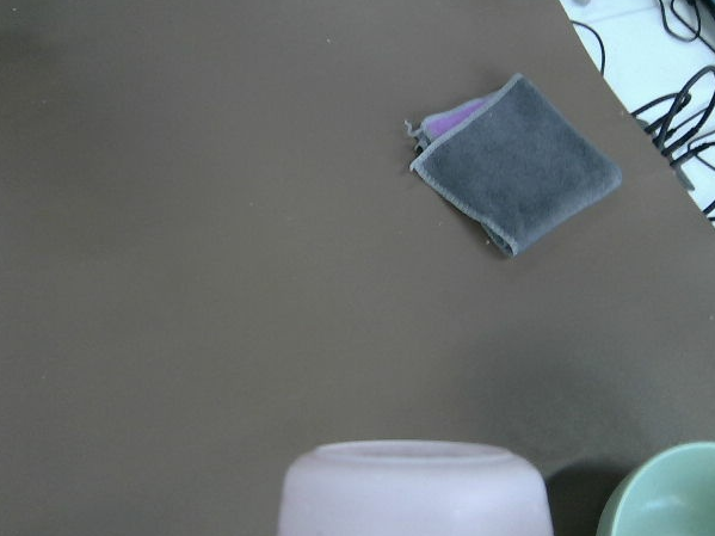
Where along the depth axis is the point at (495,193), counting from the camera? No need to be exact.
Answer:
Approx. 0.46m
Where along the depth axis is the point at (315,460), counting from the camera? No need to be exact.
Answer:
Approx. 0.12m
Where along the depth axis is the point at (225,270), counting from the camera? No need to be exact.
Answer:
Approx. 0.40m
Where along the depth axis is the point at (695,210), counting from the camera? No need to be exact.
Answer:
Approx. 0.49m
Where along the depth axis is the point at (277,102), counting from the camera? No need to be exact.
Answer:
Approx. 0.48m
